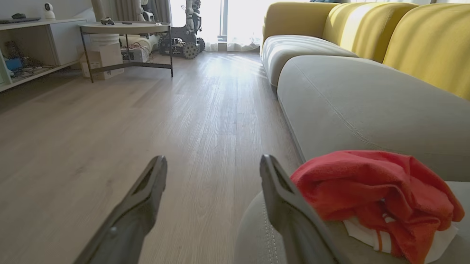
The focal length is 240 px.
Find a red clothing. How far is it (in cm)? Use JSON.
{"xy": [366, 184], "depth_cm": 25.9}
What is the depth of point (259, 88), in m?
2.027
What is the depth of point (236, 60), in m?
3.097
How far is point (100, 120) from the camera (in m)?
1.468
